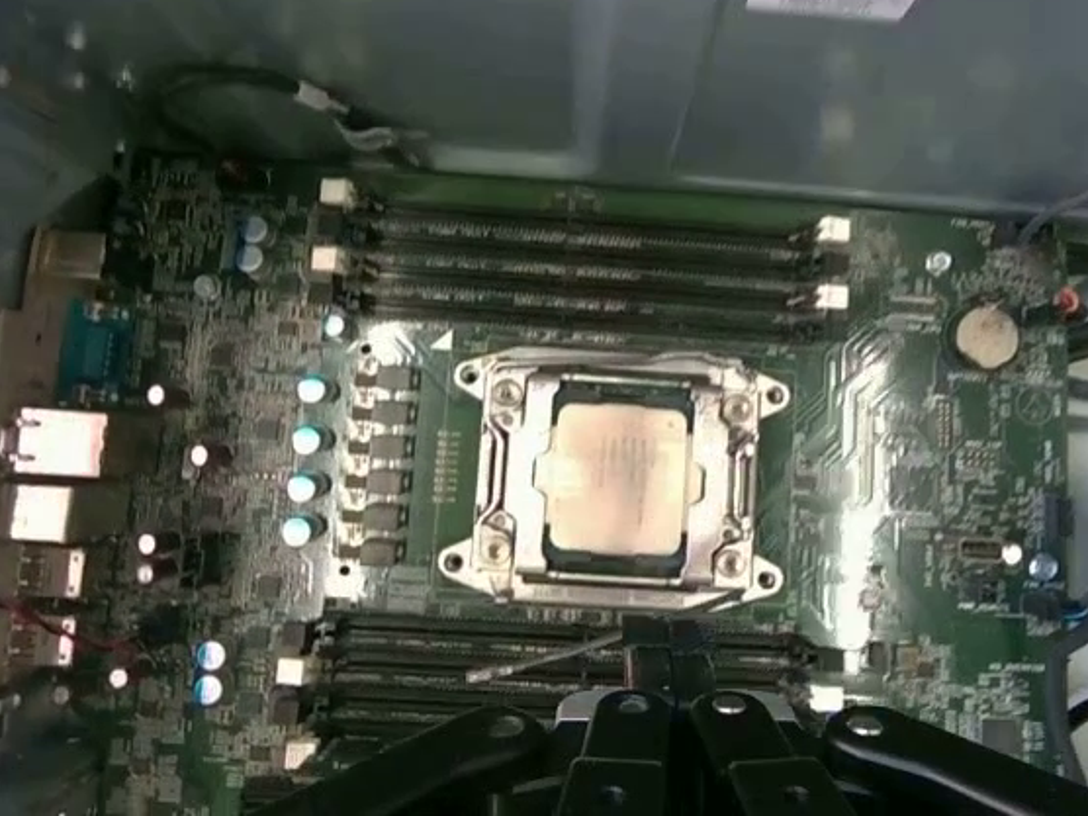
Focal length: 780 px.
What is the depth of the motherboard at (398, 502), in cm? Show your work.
Physical span ≈ 30.6 cm
Edges: (14, 476), (1064, 547)
Span in pixels = √((1064 − 14)² + (547 − 476)²) = 1052 px
Depth = focal length × physical span ÷ span in pixels = 780 × 30.6 ÷ 1052 = 22.7 cm
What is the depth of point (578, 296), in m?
0.243
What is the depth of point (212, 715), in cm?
22.5
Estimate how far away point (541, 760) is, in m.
0.103
